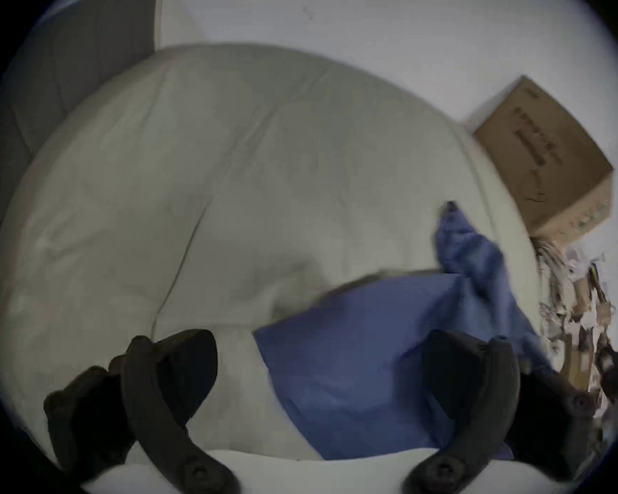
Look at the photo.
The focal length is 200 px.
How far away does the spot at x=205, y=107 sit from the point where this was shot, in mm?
It's about 229 mm away.
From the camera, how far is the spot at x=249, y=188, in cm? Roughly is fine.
The spot at x=249, y=188 sits about 19 cm away.
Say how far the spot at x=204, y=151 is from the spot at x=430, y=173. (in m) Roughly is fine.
Around 0.36 m, point to point.
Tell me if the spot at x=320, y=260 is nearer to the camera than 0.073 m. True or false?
False
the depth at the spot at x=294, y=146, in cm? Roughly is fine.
Roughly 23 cm.
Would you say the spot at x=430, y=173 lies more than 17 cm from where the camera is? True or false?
True
